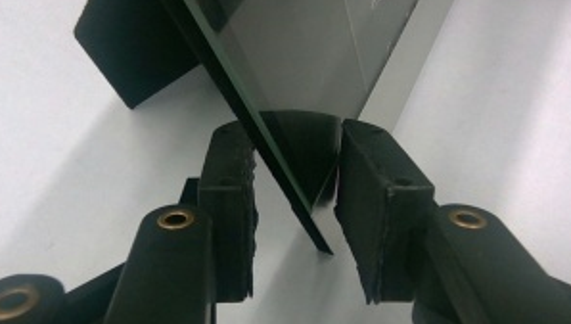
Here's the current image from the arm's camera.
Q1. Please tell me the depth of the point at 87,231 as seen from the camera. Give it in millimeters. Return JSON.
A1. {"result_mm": 137}

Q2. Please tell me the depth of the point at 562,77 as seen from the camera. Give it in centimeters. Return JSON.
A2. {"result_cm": 14.7}

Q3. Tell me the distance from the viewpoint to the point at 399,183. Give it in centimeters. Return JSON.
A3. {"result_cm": 7.8}

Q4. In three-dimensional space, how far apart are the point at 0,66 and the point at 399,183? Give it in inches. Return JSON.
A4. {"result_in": 7.2}

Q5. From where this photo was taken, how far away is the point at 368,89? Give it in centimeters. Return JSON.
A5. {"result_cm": 11.3}

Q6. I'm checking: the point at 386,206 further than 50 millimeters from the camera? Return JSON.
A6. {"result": true}

